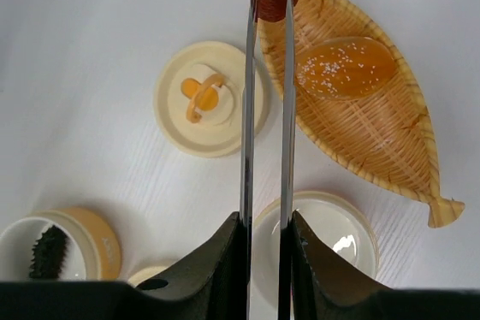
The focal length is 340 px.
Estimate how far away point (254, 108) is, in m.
0.327
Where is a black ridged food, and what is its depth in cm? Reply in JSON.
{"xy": [50, 249], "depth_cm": 35.3}
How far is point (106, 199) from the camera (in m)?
0.374
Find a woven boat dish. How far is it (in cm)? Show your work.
Position in the image: (377, 134)
Edges: (316, 144), (410, 70)
Apparent size = sqrt((410 - 316)^2 + (144 - 70)^2) = 120 px
Real size: about 10.2 cm
Depth = focal length * real size / apparent size = 340 * 10.2 / 120 = 28.9 cm
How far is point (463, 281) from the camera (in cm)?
31.5
